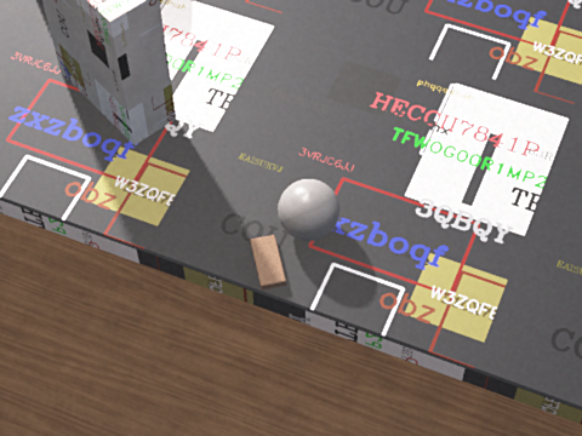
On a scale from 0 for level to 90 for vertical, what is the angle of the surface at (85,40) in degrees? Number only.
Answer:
90
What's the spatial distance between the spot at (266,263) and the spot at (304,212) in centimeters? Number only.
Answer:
6
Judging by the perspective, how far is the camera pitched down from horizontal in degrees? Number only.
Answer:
56
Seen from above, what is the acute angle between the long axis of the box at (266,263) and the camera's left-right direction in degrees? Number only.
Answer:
78
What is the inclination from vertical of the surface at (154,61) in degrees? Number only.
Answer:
0
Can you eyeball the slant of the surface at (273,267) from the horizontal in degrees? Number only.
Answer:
0
